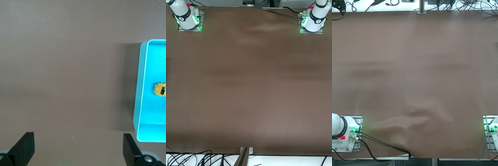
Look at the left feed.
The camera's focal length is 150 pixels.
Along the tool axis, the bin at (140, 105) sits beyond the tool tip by 28 centimetres.
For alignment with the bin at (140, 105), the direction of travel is right.
